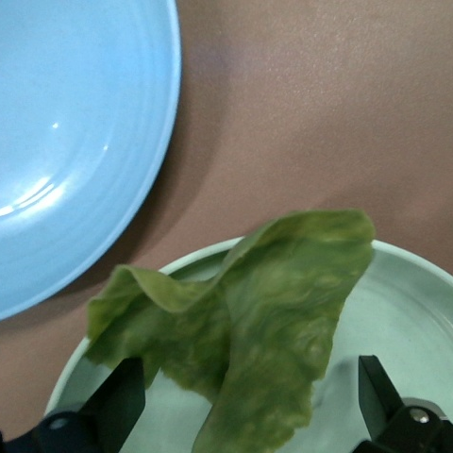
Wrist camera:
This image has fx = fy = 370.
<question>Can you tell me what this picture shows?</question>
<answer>A green lettuce leaf lies on a pale green plate between two black gripper fingers, with part of a blue dish nearby on a brown surface.</answer>
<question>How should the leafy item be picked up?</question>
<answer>Pinch it lightly so it doesn't tear or get crushed.</answer>
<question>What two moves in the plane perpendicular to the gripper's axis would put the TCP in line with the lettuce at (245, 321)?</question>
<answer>0.0 cm to the left and 3.1 cm up, roughly.</answer>
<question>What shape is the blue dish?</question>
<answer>Round, with a smooth curved rim</answer>
